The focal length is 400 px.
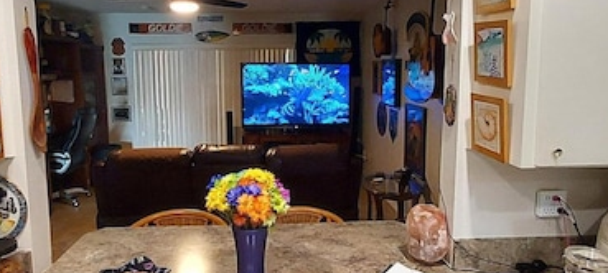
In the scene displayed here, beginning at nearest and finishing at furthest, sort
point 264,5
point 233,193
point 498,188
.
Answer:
point 233,193, point 498,188, point 264,5

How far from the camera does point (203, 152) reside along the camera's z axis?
10.1ft

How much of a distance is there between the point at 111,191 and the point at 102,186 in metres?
0.07

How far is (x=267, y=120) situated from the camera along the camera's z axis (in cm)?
509

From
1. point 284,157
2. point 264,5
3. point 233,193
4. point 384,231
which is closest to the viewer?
point 233,193

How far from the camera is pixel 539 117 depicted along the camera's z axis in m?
1.20

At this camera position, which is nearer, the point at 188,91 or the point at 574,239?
the point at 574,239

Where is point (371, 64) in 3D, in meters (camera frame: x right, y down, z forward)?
(0.81, -0.89, 4.88)

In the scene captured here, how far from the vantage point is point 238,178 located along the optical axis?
135 centimetres

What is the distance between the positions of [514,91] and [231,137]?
14.8 ft

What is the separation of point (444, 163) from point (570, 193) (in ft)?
1.51

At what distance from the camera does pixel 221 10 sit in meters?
4.95

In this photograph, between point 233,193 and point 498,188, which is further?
point 498,188

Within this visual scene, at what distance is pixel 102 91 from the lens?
5154mm

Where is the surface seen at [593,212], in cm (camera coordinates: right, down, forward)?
(110, 28, 162)

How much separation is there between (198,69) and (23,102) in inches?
158

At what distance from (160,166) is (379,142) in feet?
8.50

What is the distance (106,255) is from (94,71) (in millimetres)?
3988

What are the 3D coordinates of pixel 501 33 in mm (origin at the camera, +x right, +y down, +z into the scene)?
(610, -324, 1253)

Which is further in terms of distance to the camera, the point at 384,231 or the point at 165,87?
the point at 165,87

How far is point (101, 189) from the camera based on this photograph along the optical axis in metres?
3.06

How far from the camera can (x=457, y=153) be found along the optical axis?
154 cm

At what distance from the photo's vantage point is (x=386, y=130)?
4371mm
